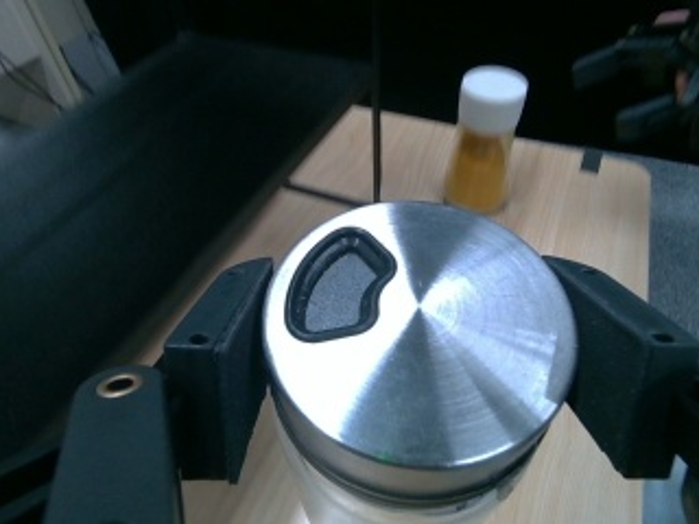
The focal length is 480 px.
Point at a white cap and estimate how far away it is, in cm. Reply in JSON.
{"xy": [492, 94], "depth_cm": 50.8}
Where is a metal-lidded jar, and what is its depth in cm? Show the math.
Position in the image: (418, 322)
Edges: (270, 363), (575, 358)
Apparent span = sqrt((575 - 270)^2 + (363 - 358)^2) = 305 px
Physical span: about 5.0 cm
Distance = focal length * physical span / apparent span = 480 * 5.0 / 305 = 7.9 cm
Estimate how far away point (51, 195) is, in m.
0.35
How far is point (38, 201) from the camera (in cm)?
34.6
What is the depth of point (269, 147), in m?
0.39
